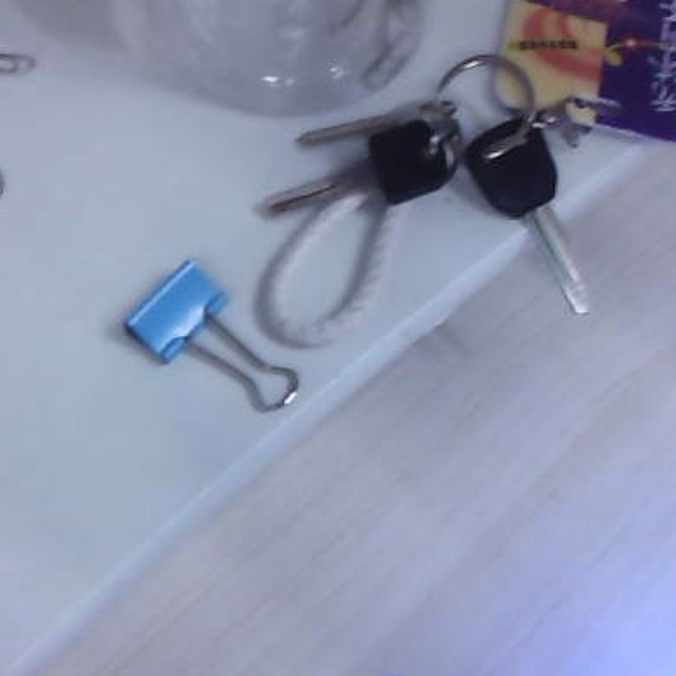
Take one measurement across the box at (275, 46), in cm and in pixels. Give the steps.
Real span: about 9.5 cm
Endpoints: (125, 46), (416, 46)
Span in pixels = 416 - 125 = 291 px
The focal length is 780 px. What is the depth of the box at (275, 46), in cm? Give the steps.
Depth = focal length * real span / span in pixels = 780 * 9.5 / 291 = 25.5 cm
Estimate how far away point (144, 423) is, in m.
0.210
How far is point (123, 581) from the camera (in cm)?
19.7
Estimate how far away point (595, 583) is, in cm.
26.8
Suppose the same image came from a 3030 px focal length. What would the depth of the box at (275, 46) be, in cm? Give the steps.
Depth = focal length * real span / span in pixels = 3030 * 9.5 / 291 = 98.9 cm
